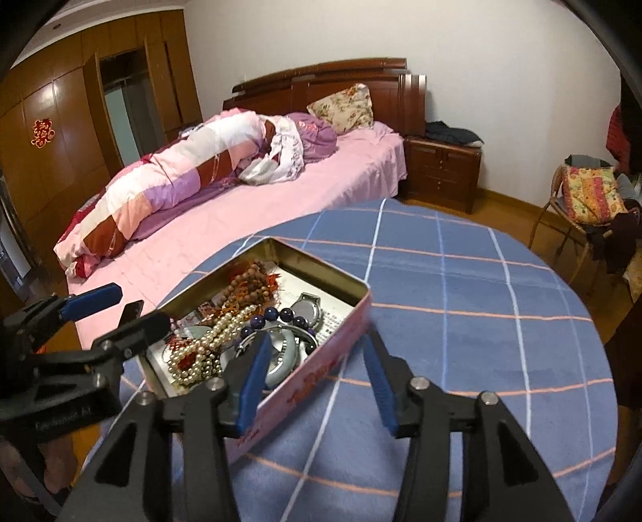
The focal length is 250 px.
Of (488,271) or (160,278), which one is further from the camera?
(160,278)

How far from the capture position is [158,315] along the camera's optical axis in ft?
0.406

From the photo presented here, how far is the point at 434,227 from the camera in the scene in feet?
1.080

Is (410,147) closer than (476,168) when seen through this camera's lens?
No

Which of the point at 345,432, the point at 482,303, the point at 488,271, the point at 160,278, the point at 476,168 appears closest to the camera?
the point at 345,432

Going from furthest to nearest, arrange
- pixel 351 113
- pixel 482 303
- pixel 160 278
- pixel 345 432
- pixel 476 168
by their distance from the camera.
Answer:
pixel 351 113 → pixel 476 168 → pixel 160 278 → pixel 482 303 → pixel 345 432

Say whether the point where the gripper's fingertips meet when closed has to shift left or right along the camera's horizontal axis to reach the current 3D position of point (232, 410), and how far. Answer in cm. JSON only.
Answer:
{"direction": "left", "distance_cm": 2.6}

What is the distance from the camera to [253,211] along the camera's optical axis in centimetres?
77.9

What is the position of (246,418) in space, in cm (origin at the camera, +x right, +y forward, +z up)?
(-2.1, 6.7, -4.6)

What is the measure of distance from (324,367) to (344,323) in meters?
0.041

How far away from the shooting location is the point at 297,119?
1149mm

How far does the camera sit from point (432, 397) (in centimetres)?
6.5

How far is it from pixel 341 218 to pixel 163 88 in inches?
121.63

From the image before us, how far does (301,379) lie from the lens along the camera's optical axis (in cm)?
16.8

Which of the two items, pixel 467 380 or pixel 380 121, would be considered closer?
pixel 467 380

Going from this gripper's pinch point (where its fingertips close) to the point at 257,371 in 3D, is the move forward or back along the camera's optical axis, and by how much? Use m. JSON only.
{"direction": "back", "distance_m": 0.037}

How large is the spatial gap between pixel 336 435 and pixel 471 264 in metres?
0.254

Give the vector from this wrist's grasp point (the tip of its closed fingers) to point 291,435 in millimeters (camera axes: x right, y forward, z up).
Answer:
(-18, 36, -91)

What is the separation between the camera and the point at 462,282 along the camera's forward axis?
9.91 inches

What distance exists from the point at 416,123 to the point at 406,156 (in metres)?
0.275

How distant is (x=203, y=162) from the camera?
0.822 m

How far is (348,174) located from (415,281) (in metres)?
0.817

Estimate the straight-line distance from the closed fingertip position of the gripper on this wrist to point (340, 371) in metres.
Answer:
0.093

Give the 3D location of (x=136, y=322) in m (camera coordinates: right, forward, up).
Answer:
(-0.098, 0.110, -0.027)

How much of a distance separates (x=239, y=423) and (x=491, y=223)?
5.983 ft

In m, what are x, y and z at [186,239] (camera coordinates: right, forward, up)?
(-0.405, 0.708, 0.112)

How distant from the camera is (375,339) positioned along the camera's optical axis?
0.105 meters
